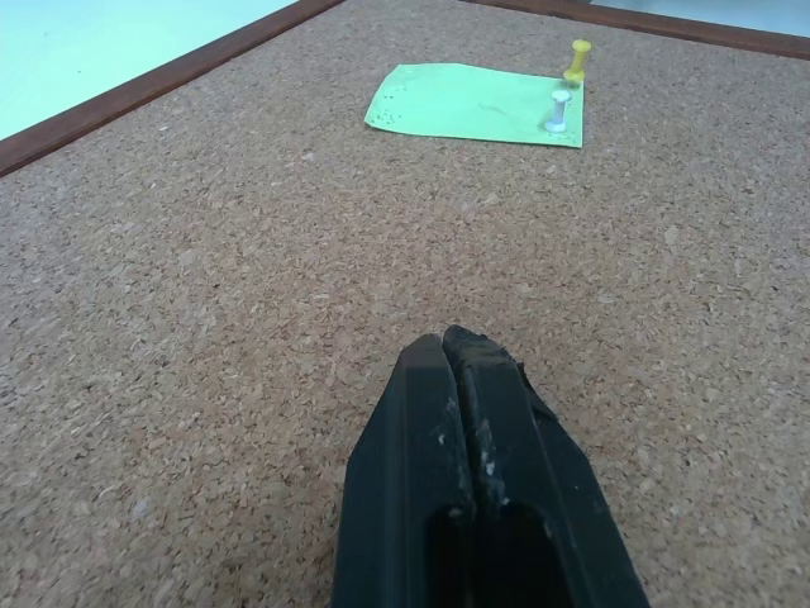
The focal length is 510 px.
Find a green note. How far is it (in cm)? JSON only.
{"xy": [475, 103], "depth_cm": 18.2}
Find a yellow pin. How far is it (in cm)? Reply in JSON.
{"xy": [579, 57], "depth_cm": 18.5}
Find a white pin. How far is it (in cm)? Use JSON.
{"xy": [557, 109], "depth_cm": 16.8}
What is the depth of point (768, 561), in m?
0.08
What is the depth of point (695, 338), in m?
0.11
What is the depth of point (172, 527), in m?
0.09
